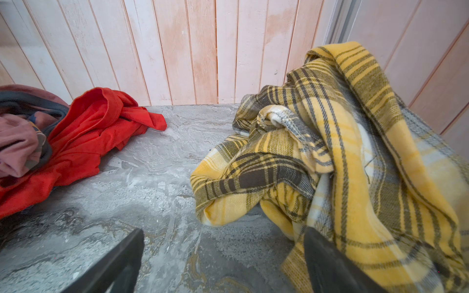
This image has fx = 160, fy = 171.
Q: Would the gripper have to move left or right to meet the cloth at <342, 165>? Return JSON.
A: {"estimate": "right"}
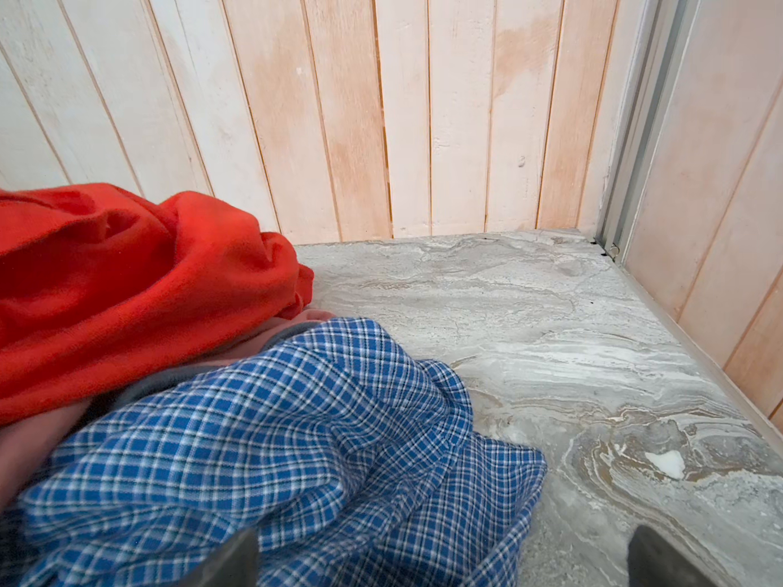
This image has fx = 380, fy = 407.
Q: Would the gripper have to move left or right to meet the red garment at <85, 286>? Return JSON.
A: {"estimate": "left"}
